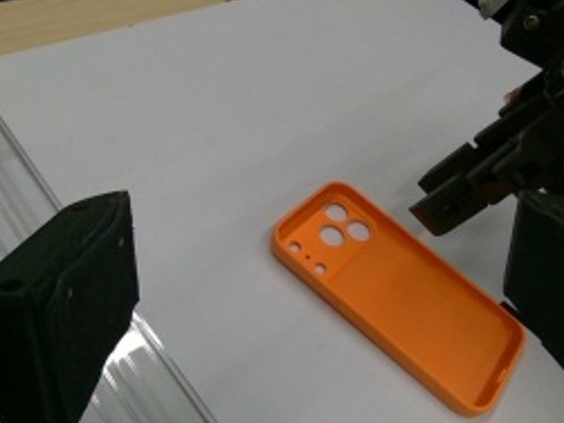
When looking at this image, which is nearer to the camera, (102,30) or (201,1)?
(102,30)

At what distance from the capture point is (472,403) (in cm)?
25.7

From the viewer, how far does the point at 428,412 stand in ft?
0.822

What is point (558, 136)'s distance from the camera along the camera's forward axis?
21.5 centimetres

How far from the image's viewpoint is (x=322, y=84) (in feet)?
1.357

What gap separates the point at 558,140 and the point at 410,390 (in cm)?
14.4

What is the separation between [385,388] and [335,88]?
25.3 cm

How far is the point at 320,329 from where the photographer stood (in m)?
0.268

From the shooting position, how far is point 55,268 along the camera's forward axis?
0.225ft

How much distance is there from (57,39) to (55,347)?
40.6 centimetres

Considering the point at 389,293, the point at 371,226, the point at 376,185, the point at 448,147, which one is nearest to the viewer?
the point at 389,293

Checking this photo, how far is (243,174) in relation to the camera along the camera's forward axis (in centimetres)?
32.9

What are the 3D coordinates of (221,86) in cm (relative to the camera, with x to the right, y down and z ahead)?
(-4.7, -9.7, 38.3)

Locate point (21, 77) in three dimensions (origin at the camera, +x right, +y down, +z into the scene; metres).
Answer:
(-0.181, -0.093, 0.342)

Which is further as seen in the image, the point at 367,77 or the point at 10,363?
the point at 367,77

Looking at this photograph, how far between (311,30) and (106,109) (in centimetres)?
21.8

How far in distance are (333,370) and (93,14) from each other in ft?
1.224

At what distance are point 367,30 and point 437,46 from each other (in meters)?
0.076

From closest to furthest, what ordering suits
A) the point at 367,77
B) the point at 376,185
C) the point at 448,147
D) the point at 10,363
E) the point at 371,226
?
the point at 10,363, the point at 371,226, the point at 376,185, the point at 448,147, the point at 367,77

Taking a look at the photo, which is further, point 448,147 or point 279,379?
point 448,147

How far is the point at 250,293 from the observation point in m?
0.273

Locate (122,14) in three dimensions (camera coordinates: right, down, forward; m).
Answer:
(-0.144, -0.178, 0.447)

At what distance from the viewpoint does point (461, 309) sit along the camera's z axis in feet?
0.967
